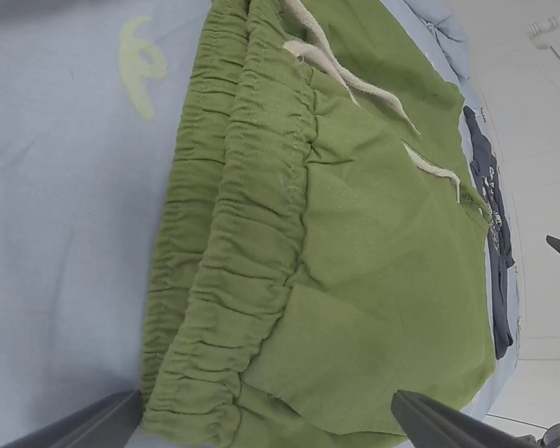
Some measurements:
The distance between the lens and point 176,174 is 0.098m.
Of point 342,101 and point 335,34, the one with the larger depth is point 335,34.
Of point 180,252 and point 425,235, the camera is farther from point 425,235.
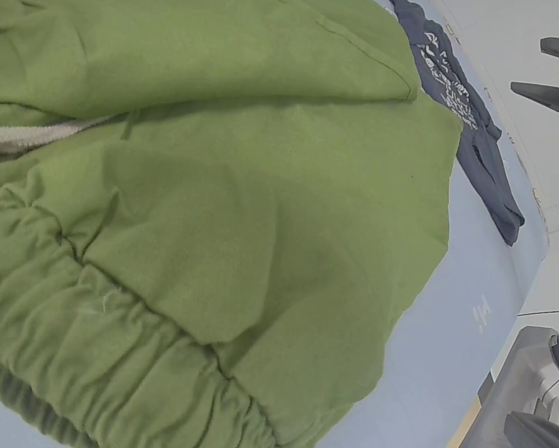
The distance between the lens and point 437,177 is 0.281m.
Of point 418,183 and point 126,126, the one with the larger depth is point 418,183.
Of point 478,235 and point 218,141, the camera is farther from point 478,235.
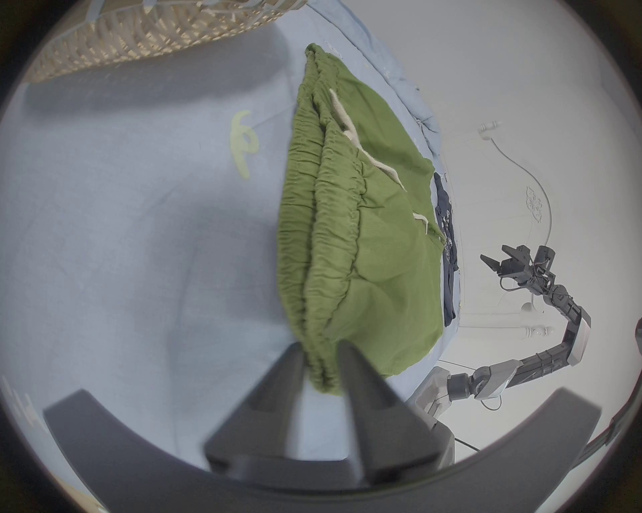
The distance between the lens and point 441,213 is 0.555m.
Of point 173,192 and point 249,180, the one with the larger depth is point 249,180.
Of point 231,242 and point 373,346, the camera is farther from point 373,346.
